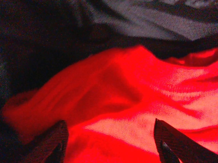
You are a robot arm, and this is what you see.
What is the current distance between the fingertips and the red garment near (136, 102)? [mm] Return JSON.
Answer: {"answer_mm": 29}
